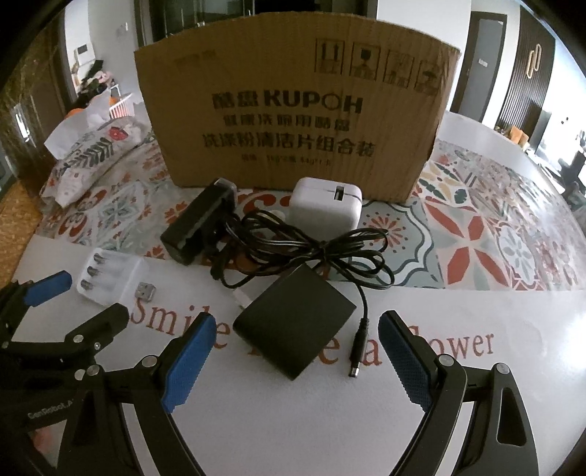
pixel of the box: 293,110
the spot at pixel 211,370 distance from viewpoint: 0.111 metres
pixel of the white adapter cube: 327,208
